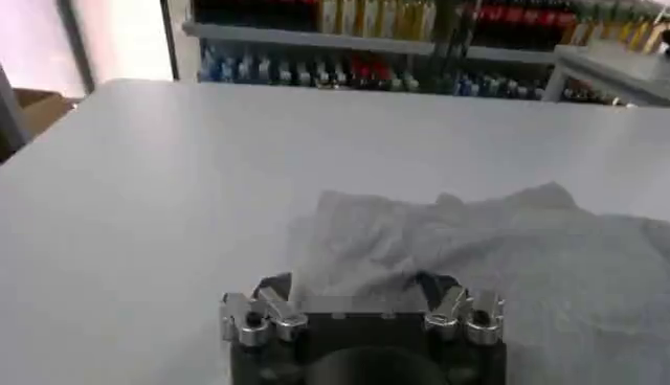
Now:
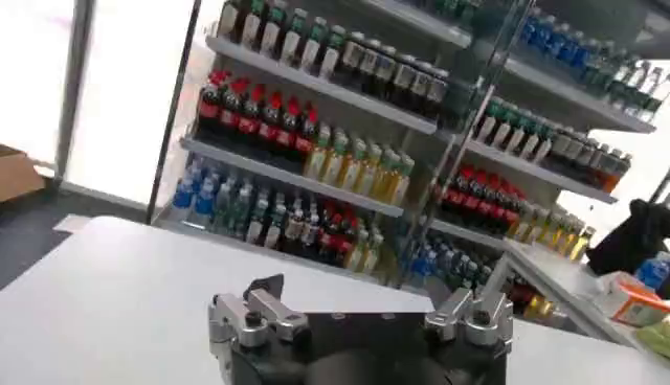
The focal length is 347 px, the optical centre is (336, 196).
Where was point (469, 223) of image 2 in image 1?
[513, 41]
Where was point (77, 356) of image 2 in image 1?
[125, 169]
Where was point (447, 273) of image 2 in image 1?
hidden
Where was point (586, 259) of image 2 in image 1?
[665, 47]
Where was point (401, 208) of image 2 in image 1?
[432, 43]
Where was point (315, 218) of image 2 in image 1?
[342, 77]
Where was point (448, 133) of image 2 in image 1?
out of view
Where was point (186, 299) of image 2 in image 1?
[214, 125]
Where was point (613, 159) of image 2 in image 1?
out of view
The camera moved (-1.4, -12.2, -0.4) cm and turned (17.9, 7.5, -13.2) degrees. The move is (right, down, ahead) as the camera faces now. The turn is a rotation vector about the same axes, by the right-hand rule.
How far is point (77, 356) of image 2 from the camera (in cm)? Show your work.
Same point in image 1: (125, 169)
Lens distortion: small
Without the rotation = (125, 169) rotated by (-17.9, -7.5, 13.2) degrees = (57, 222)
Parallax in y = 222 − 356 = -134 px
Pixels from centre = 222 − 196 = 26 px
Depth = (focal length × move down − pixels from centre × move ahead) / parallax = (347 × (-12.2) − 26 × (-0.4)) / (-134) = (-4233.4 − (-10.4)) / (-134) = -4223 / (-134) = 31.5 cm
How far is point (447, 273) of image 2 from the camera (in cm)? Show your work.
Same point in image 1: hidden, so can't triangulate
Depth by eye ≈ 154.8 cm
